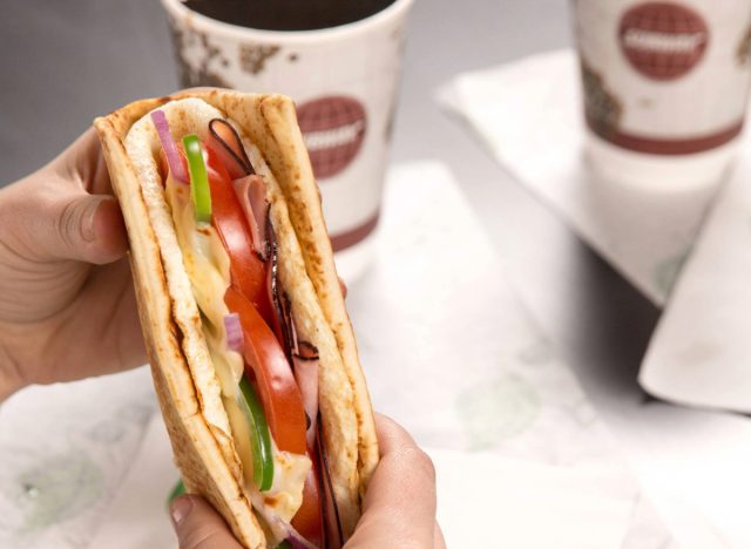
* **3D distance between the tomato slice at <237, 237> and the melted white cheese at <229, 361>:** 3.6 cm
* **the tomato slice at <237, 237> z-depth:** 51.6 cm
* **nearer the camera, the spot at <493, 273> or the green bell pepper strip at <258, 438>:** the green bell pepper strip at <258, 438>
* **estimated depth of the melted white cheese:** 51.4 cm
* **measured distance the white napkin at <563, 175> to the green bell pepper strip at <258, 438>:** 39.0 cm
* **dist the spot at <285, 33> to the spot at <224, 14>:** 2.9 cm
